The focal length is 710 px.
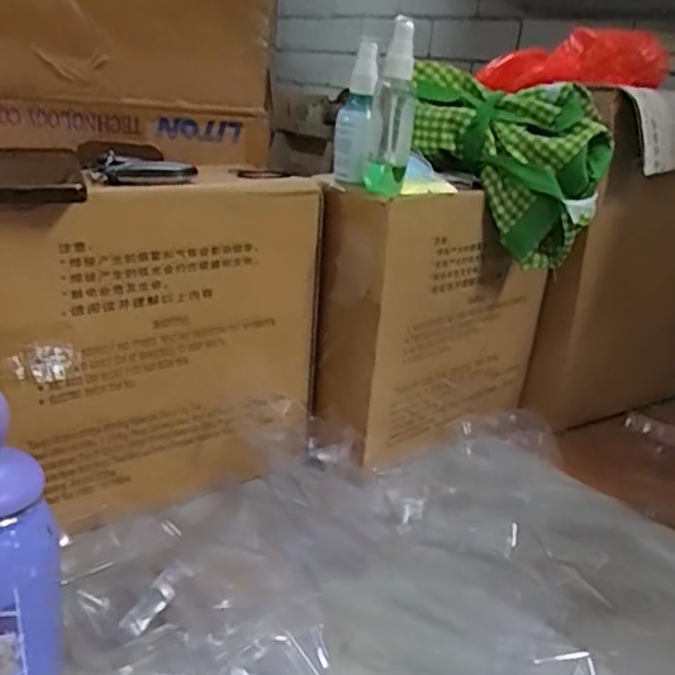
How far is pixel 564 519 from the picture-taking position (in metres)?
0.62

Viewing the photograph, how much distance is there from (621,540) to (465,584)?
172mm

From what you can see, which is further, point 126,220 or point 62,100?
point 62,100

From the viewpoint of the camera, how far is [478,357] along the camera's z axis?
757 millimetres

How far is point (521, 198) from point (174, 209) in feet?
1.05

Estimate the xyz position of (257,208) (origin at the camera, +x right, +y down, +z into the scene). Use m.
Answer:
(-0.066, -0.106, 0.588)

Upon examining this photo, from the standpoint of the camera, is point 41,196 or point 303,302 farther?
point 303,302

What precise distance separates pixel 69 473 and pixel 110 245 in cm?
18.5

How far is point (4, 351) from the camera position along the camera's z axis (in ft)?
1.64

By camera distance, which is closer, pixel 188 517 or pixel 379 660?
pixel 379 660

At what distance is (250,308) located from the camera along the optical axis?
2.004 feet

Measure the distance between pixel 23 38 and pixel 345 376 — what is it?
0.48m

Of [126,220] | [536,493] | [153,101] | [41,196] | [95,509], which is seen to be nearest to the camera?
[41,196]

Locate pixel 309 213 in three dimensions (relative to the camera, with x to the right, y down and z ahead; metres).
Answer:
(-0.024, -0.108, 0.618)

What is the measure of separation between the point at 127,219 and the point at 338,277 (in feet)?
0.64

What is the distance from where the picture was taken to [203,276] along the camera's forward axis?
22.68 inches

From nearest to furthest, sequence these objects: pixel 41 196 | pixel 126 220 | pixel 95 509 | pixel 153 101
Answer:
1. pixel 41 196
2. pixel 126 220
3. pixel 95 509
4. pixel 153 101

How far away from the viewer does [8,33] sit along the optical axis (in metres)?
0.74

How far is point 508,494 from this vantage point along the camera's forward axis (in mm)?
654

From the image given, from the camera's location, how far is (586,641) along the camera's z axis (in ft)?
1.61

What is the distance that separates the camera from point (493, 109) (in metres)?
0.68

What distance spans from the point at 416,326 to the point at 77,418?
30.3cm

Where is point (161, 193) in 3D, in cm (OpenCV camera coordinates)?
(-13.3, -10.9, 53.9)
